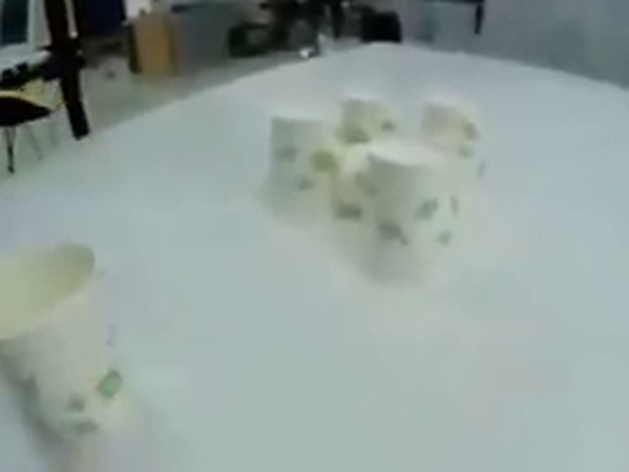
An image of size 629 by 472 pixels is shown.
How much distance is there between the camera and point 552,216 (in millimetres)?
386

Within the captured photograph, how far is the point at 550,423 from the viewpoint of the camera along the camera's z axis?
0.680 ft

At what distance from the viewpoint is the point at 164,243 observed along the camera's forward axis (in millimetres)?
387

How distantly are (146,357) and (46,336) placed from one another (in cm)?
10.3

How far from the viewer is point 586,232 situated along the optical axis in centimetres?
36.3

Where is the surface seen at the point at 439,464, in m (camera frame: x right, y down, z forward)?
(0.057, 0.103, 0.196)

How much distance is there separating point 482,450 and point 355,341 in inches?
3.90

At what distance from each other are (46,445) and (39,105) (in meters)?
0.24

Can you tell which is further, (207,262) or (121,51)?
(121,51)

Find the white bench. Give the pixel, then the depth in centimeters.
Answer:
(539, 402), 22.0 centimeters

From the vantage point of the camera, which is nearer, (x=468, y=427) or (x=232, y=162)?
(x=468, y=427)

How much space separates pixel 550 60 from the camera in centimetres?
100.7

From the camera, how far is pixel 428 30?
389.2 cm

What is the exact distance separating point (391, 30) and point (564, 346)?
4.54m

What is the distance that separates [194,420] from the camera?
0.23 metres

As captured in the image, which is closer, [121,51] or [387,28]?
[387,28]

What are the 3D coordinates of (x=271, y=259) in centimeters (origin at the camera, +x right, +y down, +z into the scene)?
(-3.2, 1.7, 35.3)

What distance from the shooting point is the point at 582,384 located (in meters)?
0.23
